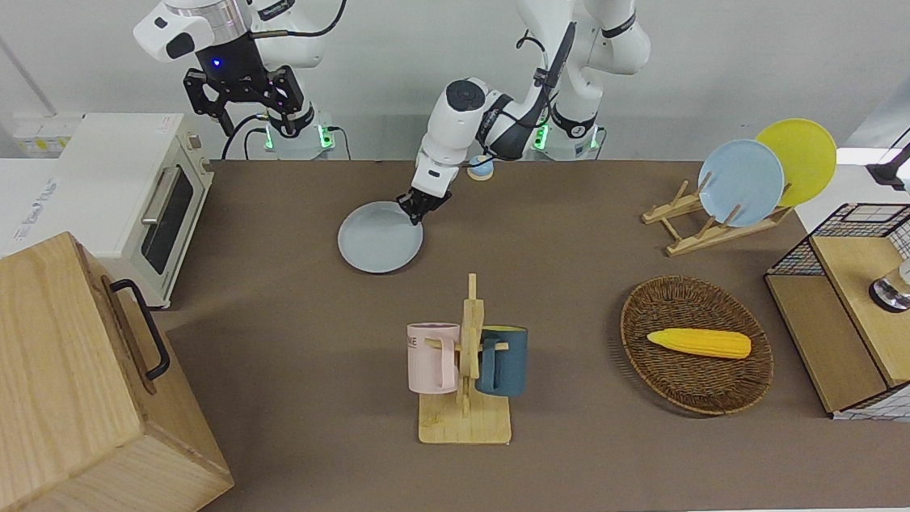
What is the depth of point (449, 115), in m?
0.836
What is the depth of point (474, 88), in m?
0.849
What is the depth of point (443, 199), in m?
1.076
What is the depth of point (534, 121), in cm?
90.1
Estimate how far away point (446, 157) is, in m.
0.905
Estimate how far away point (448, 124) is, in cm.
84.6
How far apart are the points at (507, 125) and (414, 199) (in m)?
0.243
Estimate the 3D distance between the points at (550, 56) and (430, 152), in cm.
26.8
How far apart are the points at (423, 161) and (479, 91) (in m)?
0.162
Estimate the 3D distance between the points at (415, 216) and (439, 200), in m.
0.061
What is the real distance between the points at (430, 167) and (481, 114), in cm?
13.7
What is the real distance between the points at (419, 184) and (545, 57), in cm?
31.6
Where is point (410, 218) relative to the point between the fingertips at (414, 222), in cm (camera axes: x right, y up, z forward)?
-0.6, 0.6, -2.3
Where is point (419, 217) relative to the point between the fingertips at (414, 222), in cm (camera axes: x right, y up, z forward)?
1.2, 0.9, -2.2
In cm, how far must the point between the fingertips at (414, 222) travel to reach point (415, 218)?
2.8
